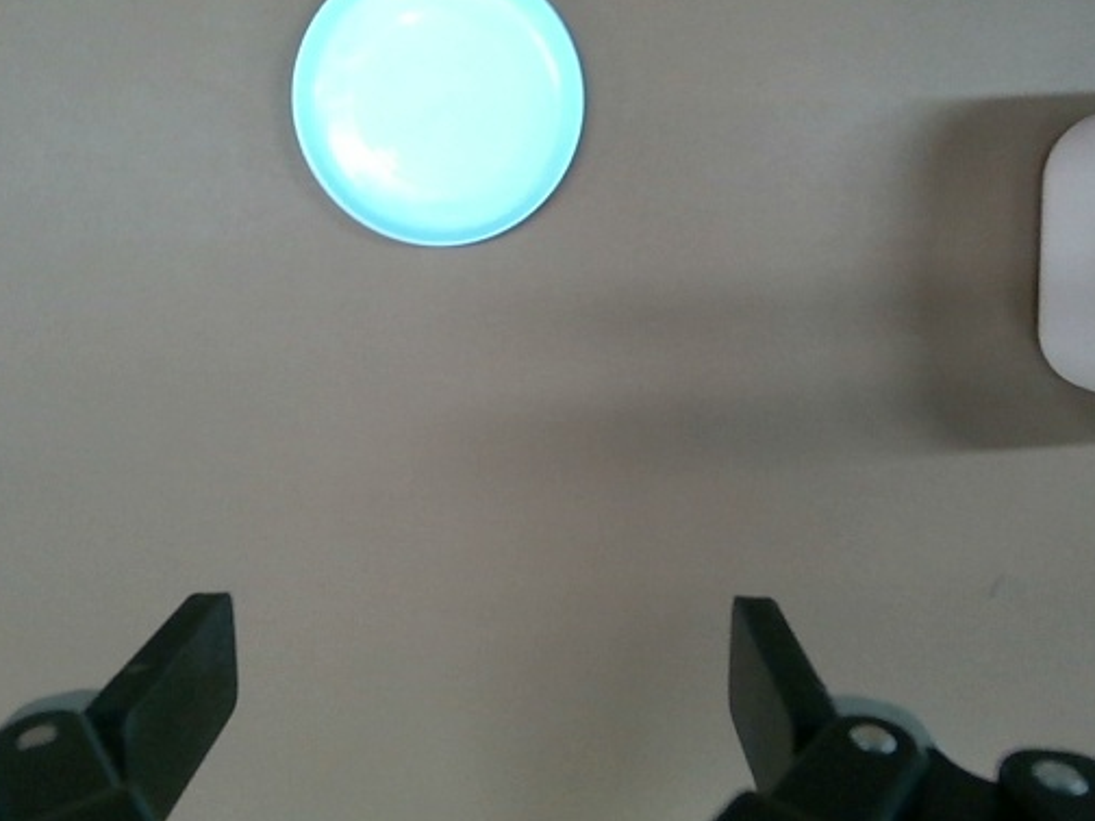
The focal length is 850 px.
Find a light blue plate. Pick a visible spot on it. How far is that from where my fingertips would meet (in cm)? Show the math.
Where the fingertips would meet: pixel (482, 644), depth ≈ 16.4 cm
Light blue plate: pixel (437, 94), depth ≈ 54.9 cm
Forward = object depth − fingertip depth = 54.9 − 16.4 = 38.5 cm
Right of the fingertips ≈ -5.3 cm
Down from the fingertips ≈ -21.4 cm
Distance = √(forward² + right² + down²) = √(38.5² + (-5.3)² + (-21.4)²) = 44.4 cm
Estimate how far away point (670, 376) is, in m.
0.592
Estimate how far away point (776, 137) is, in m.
0.579
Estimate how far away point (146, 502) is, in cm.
56.8
